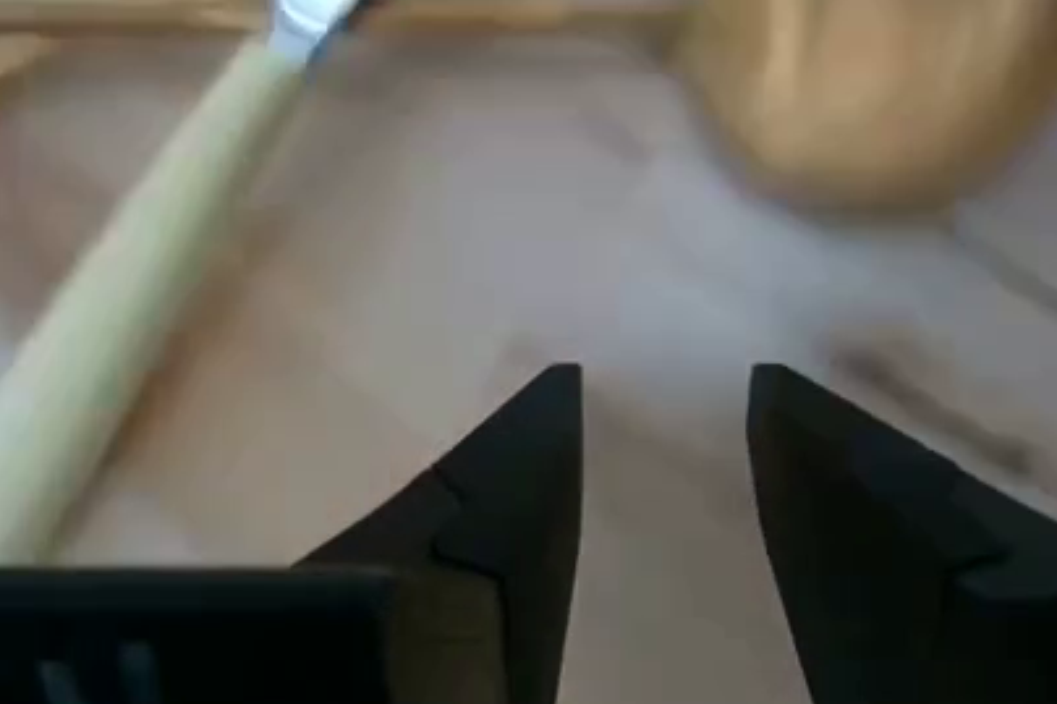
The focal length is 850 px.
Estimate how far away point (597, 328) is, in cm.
11.7
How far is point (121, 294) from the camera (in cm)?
12.1
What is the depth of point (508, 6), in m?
0.128
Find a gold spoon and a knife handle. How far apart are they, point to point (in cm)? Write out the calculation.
Gold spoon: at (888, 24), depth ≈ 10.7 cm
Knife handle: at (103, 346), depth ≈ 12.1 cm
Gap across the image ≈ 11.5 cm
Depth gap = 12.1 - 10.7 = 1.4 cm
Total distance = √(gap across the image² + depth gap²) = √(11.5² + 1.4²) = 11.6 cm
